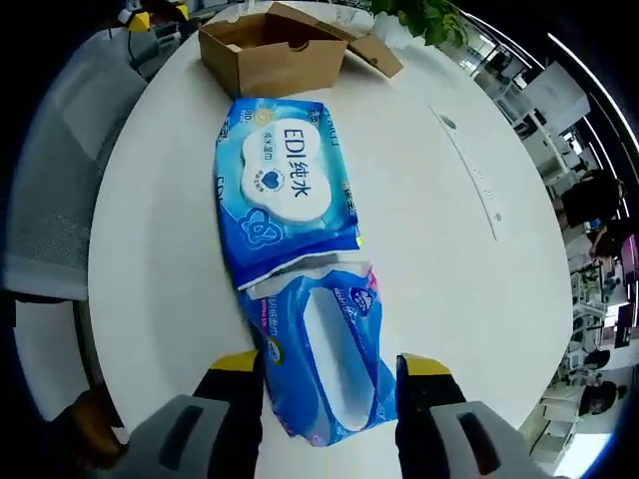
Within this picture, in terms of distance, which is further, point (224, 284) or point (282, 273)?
point (224, 284)

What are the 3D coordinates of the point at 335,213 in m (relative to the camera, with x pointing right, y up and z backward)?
(0.005, 0.034, -0.165)

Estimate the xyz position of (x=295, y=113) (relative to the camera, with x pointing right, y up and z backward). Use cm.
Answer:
(-3.4, 14.5, -17.6)

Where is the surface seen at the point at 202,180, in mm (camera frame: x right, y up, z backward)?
(-129, 78, -177)

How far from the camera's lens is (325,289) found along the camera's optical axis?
0.413 ft

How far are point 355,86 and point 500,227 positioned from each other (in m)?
0.343

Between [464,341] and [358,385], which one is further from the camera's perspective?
[464,341]

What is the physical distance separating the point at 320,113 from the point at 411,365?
8.97 inches

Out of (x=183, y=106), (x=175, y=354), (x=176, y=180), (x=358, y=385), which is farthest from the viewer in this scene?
(x=183, y=106)

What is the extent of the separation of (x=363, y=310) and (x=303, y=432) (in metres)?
0.097

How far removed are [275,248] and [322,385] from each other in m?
0.096

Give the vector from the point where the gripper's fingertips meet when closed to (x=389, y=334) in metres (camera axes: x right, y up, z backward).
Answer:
(0.046, -0.019, -0.057)

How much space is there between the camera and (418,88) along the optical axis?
32.7 centimetres

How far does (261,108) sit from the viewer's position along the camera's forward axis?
6.37 inches

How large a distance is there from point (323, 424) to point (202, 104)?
1.241 ft

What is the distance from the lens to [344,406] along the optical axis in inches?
4.19

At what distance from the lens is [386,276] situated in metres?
0.198

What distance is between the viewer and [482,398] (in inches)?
7.54

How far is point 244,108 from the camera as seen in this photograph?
15.5 cm

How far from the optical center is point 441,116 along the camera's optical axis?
12.25 inches

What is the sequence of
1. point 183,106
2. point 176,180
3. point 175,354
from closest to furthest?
point 175,354, point 176,180, point 183,106

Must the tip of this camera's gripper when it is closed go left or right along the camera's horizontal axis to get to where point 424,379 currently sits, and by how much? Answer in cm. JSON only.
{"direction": "right", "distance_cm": 2.9}

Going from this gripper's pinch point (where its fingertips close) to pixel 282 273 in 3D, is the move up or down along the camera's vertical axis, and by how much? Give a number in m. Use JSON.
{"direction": "up", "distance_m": 0.043}

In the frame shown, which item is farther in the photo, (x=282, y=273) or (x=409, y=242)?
(x=409, y=242)

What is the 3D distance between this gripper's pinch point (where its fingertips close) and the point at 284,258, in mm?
70

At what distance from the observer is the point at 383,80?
300 mm

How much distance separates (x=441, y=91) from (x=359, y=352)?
60.9cm
